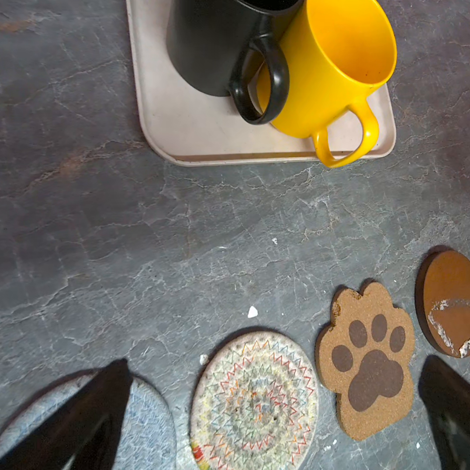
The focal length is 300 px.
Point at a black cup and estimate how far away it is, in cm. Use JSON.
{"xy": [218, 10], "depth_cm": 18.0}
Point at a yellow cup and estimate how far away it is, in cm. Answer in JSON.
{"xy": [337, 41], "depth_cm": 25.5}
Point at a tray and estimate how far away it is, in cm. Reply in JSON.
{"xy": [195, 128], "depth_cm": 24.9}
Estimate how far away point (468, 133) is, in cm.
42.9
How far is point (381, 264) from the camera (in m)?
0.313
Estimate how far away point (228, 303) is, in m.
0.237
